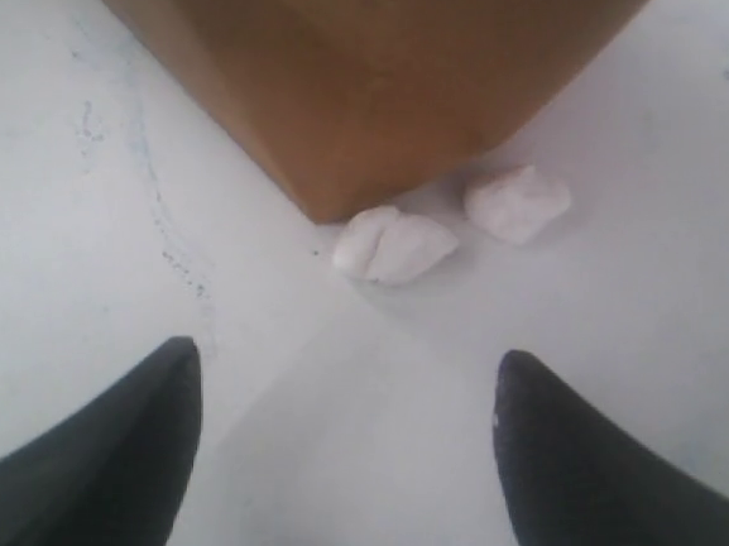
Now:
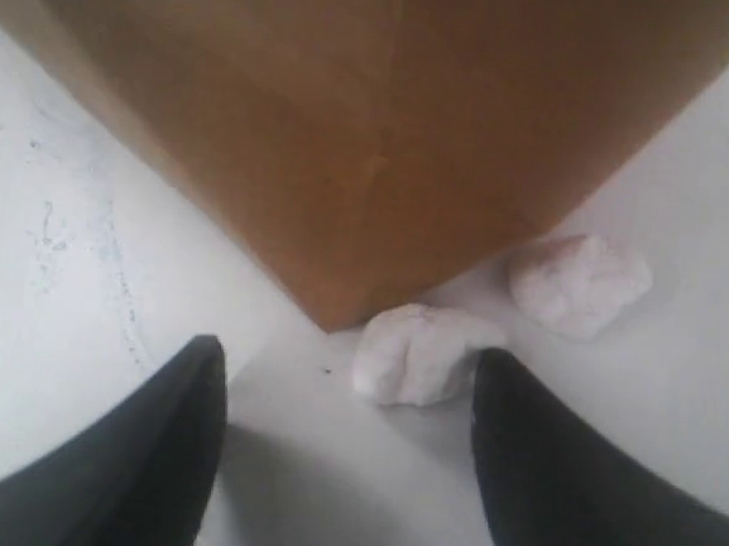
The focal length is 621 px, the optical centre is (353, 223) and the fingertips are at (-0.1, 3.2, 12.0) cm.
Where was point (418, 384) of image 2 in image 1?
[388, 265]
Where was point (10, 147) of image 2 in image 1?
[56, 55]
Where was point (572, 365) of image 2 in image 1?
[507, 262]
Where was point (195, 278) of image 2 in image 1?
[208, 173]
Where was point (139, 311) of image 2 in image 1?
[164, 193]
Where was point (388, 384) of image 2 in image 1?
[365, 265]
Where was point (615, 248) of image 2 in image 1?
[544, 174]
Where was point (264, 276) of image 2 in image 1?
[264, 175]
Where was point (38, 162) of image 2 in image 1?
[79, 70]
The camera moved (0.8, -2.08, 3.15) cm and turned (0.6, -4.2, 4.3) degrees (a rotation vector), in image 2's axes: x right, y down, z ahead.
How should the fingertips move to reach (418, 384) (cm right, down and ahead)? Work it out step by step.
Match in image 1: (388, 265)
Lens distortion: small
Without the rotation = (388, 265) rotated by (-0.6, 4.2, -4.3) degrees = (437, 267)
Parallax in y = 267 - 384 = -117 px
Pixels from centre = 267 - 223 = 44 px
Depth = (focal length * move down - pixels from centre * move ahead) / parallax = (621 * (-2.08) - 44 * 3.15) / (-117) = (-1291.68 - 138.6) / (-117) = -1430.28 / (-117) = 12.2 cm
Right of the camera = (x - centre x) * depth / focal length = (418 - 353) * 12.2 / 621 = 1.3 cm
Down from the camera = (y - centre y) * depth / focal length = (384 - 223) * 12.2 / 621 = 3.2 cm
Offset = (right, down, depth) - fingertips = (1.3, 3.2, 12.2) - (-0.1, 3.2, 12.0) = (1.4, 0.0, 0.2) cm
Between the fingers? yes
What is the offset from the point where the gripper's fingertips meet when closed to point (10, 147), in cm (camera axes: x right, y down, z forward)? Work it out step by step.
Match in image 1: (56, 55)
Lens distortion: small
Without the rotation = (56, 55) rotated by (-0.6, 4.2, -4.3) degrees = (100, 87)
Parallax in x = 100 - 10 = 90 px
Pixels from centre = 100 - 353 = -253 px
Depth = (focal length * move right - pixels from centre * move ahead) / parallax = (621 * 0.8 - (-253) * 3.15) / 90 = (496.8 - (-796.95)) / 90 = 1293.75 / 90 = 14.4 cm
Right of the camera = (x - centre x) * depth / focal length = (10 - 353) * 14.4 / 621 = -8.0 cm
Down from the camera = (y - centre y) * depth / focal length = (147 - 223) * 14.4 / 621 = -1.8 cm
Offset = (right, down, depth) - fingertips = (-8.0, -1.8, 14.4) - (-0.1, 3.2, 12.0) = (-7.9, -5.0, 2.4) cm
Between the fingers? no
